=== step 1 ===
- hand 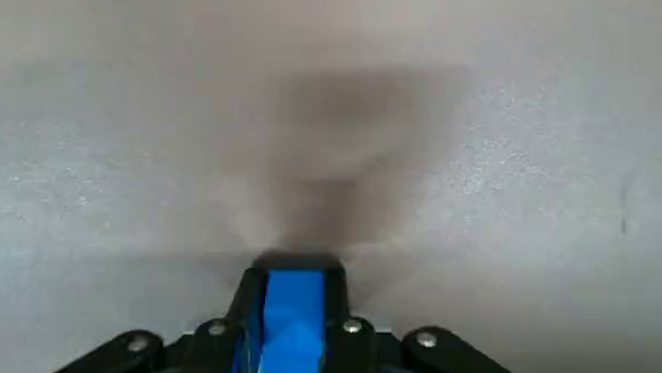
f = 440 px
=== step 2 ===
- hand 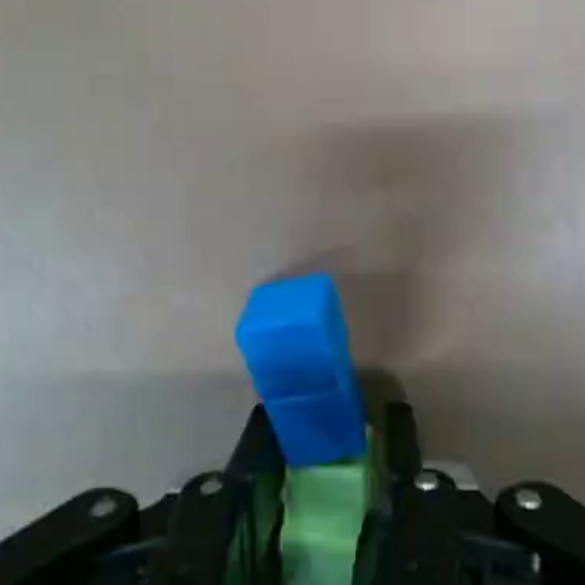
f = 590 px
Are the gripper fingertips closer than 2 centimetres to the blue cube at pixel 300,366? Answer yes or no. No
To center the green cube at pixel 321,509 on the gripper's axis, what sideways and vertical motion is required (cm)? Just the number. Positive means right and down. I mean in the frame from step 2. -0.2, +0.4
